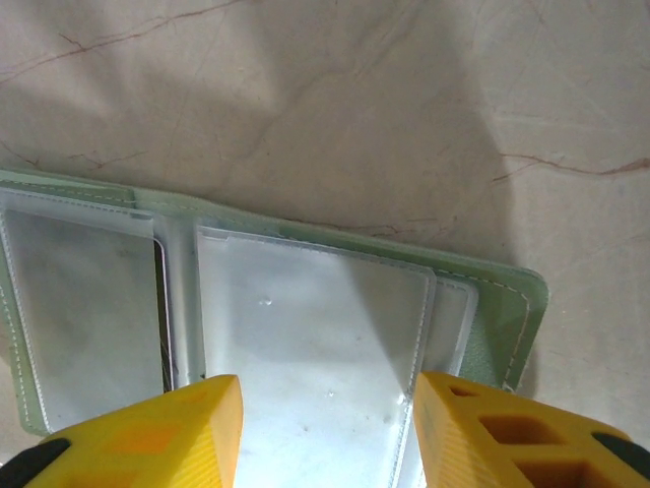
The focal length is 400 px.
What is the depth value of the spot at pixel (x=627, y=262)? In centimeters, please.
It's 7.9 cm away.
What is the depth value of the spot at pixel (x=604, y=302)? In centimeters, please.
It's 8.3 cm away.
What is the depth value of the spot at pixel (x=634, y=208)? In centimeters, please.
It's 7.5 cm away.
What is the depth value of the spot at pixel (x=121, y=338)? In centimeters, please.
It's 11.9 cm away.
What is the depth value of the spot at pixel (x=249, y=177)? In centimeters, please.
It's 9.8 cm away.
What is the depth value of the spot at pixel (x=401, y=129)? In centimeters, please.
It's 8.3 cm away.
